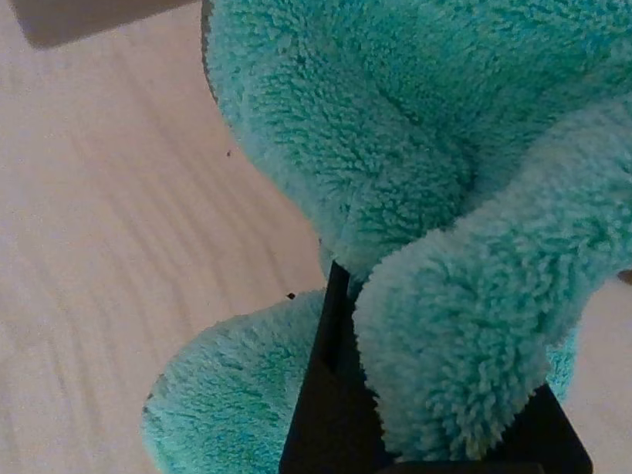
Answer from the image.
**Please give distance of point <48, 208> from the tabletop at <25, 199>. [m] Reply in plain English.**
That's roughly 0.013 metres.

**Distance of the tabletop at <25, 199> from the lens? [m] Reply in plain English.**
It's 0.251 metres away.

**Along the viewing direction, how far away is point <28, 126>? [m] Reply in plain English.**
Close to 0.269 metres.

